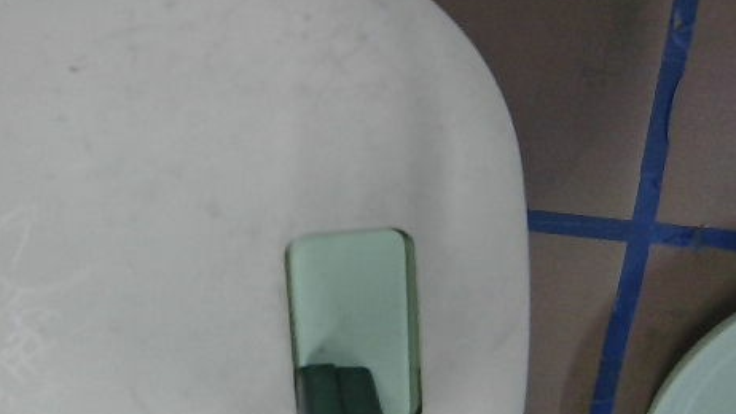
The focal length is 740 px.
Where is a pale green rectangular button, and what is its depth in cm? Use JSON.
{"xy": [352, 303], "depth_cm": 14.8}
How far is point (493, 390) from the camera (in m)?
0.156
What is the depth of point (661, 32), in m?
0.310
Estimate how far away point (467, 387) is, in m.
0.155
